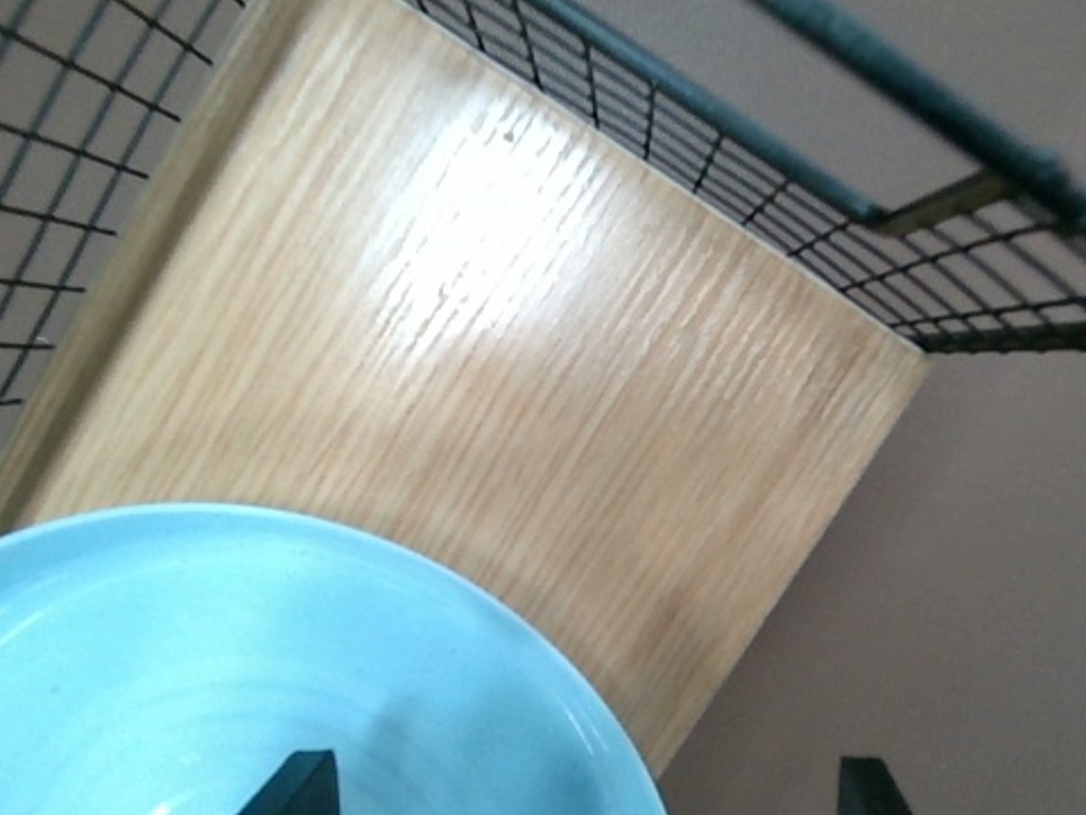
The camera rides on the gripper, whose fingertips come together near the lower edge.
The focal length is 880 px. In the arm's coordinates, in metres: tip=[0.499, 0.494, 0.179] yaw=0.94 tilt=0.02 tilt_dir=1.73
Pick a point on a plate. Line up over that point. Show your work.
Plate: at (134, 662)
Spot straight below the gripper: (600, 749)
Offset right in the image ≈ -0.093 m
Offset up in the image ≈ 0.019 m
Image right, in the arm's axes = (cos(yaw), sin(yaw)) = (cos(0.94), sin(0.94)) = (0.590, 0.808)
Image up, in the arm's axes = (-sin(yaw), cos(yaw)) = (-0.808, 0.590)
Move = offset right × image right + offset up × image up = -0.093 × (0.590, 0.808) + 0.019 × (-0.808, 0.590) = (-0.070, -0.064) m
New position = tip + move = (0.499, 0.494) + (-0.070, -0.064) = (0.429, 0.430) m
Length of the move = √((-0.070)² + (-0.064)²) = 0.095 m
Lined up before moving (within 0.02 m)? 0.095 ≥ 0.02, so no
